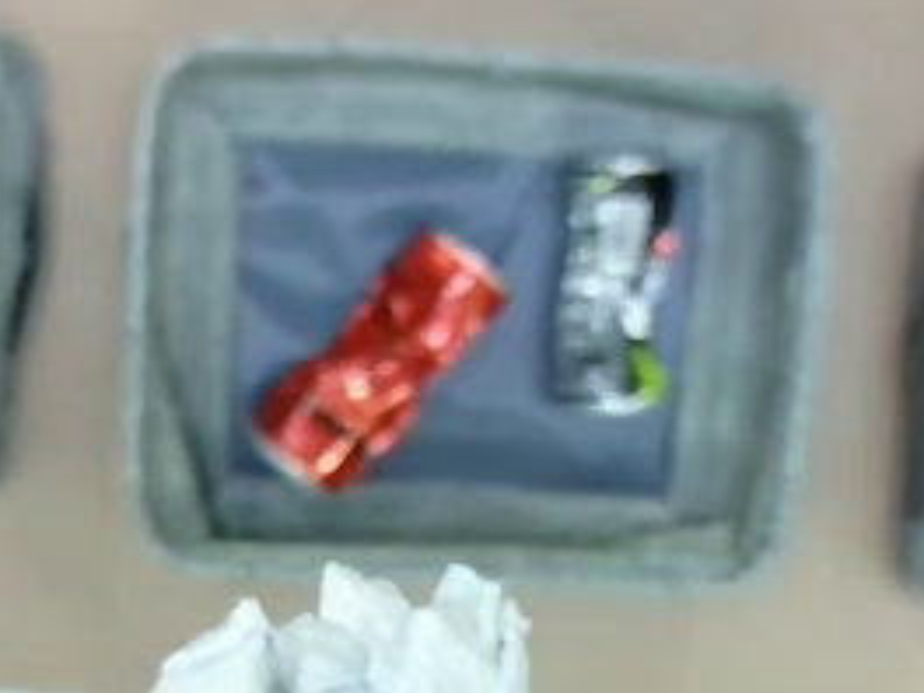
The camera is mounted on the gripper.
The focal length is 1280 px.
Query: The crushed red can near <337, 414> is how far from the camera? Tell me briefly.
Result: The crushed red can near <337, 414> appears at a camera distance of 55.7 cm.
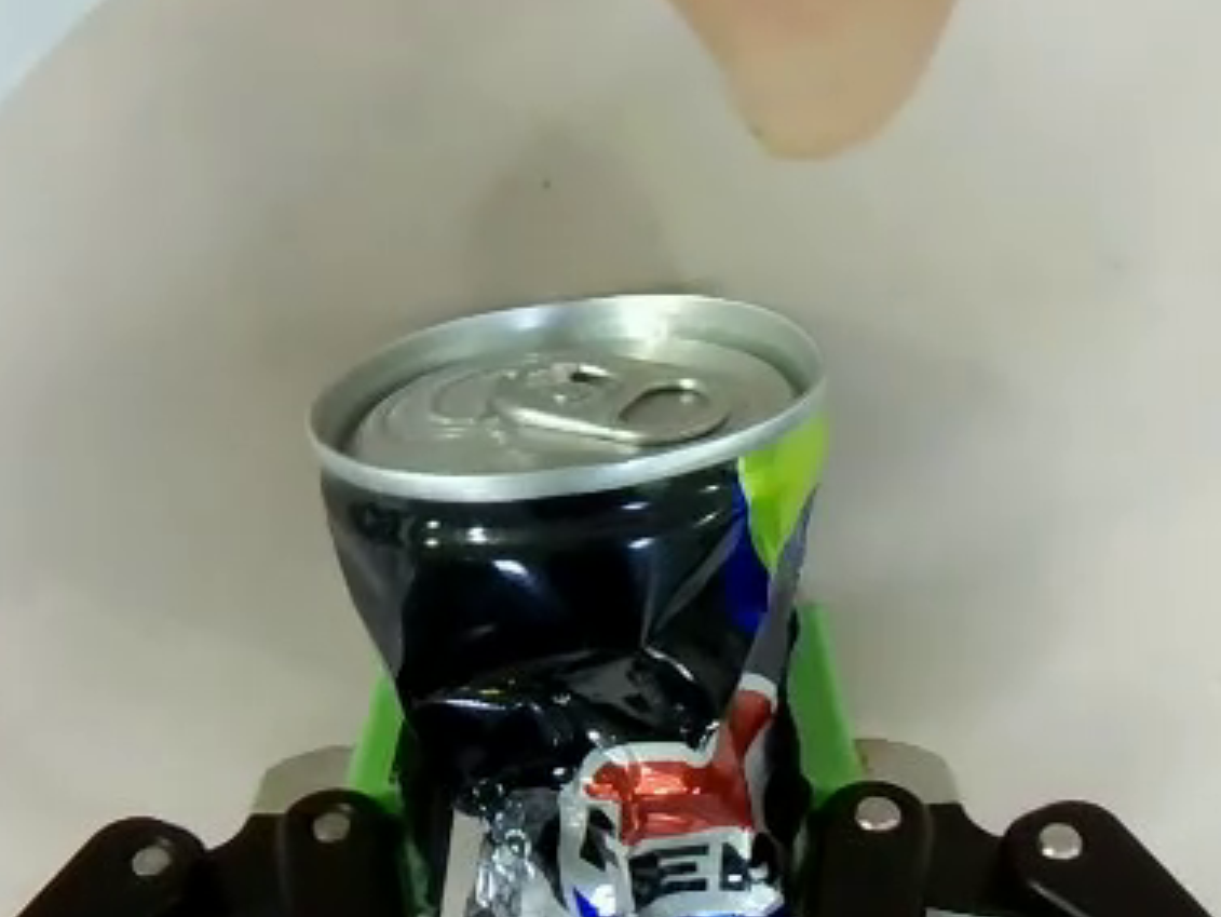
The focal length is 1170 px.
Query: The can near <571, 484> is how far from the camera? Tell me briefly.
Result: The can near <571, 484> appears at a camera distance of 10.3 cm.
